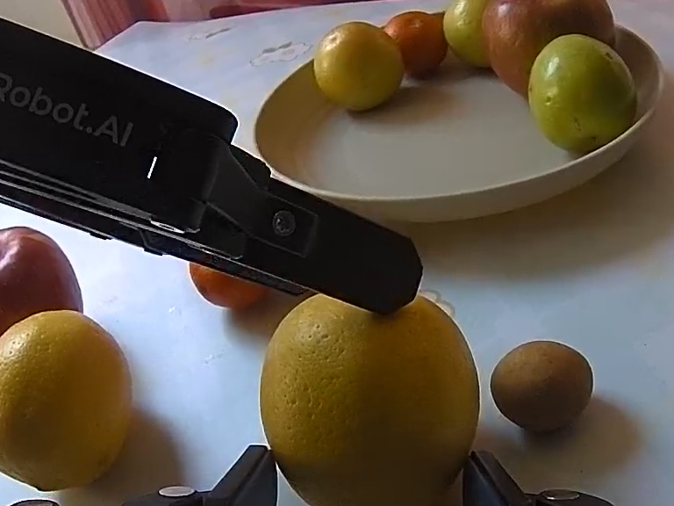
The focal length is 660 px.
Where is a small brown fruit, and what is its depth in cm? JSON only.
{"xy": [543, 380], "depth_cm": 16.9}
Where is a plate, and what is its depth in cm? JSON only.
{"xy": [455, 147], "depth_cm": 29.4}
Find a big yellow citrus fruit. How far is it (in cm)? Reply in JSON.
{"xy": [51, 396], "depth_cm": 18.4}
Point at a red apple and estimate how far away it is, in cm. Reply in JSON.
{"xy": [7, 278], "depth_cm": 22.4}
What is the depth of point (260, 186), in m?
0.12
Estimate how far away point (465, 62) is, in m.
0.35
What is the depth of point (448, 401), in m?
0.13
